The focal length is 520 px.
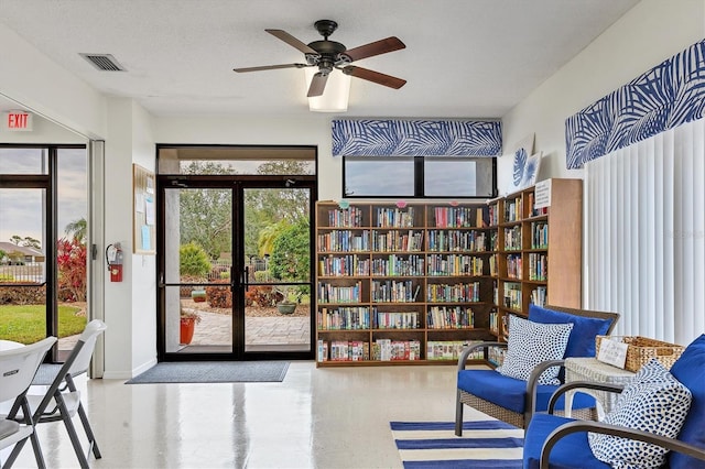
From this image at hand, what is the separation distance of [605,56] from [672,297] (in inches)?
72.3

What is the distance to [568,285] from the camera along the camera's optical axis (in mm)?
4250

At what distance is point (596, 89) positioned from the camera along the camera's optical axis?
3979 millimetres

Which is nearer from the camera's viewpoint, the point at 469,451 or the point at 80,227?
the point at 469,451

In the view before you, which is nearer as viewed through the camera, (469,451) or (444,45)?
(469,451)

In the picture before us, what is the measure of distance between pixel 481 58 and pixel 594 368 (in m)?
2.73

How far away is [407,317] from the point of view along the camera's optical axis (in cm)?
603

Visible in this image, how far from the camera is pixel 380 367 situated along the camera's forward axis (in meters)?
5.89

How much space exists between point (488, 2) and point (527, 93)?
2.12m

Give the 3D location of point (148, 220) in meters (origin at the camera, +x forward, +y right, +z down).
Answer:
(5.82, -2.29, -0.15)

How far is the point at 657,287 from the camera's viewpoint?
10.8ft

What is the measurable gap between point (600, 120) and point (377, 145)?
281 centimetres

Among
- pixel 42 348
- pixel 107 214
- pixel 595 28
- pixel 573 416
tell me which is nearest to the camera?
pixel 42 348

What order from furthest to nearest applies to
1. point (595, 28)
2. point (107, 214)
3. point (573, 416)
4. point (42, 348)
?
point (107, 214)
point (595, 28)
point (573, 416)
point (42, 348)

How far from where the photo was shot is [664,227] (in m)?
3.20

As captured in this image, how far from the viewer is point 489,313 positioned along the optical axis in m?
6.18

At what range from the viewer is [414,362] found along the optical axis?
5.96 m

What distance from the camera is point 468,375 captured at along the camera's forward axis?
357 cm

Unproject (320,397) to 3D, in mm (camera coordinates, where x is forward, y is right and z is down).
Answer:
(4617, -288, 1452)

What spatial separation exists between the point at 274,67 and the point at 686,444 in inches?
125

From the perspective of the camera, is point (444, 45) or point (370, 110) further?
point (370, 110)

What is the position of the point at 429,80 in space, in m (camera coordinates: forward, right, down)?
(4.93, 0.73, -1.46)

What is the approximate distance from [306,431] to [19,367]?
2.05 metres
